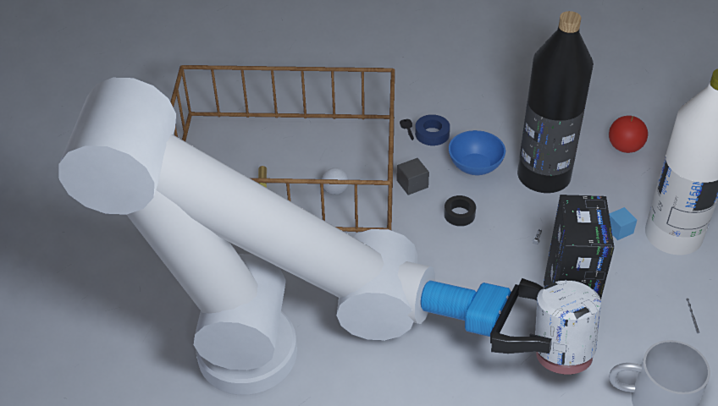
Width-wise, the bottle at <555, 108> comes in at 0.09 metres.
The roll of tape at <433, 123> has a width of 0.06 metres.
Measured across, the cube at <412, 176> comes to 0.05 metres.
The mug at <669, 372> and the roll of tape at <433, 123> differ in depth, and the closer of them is the mug.
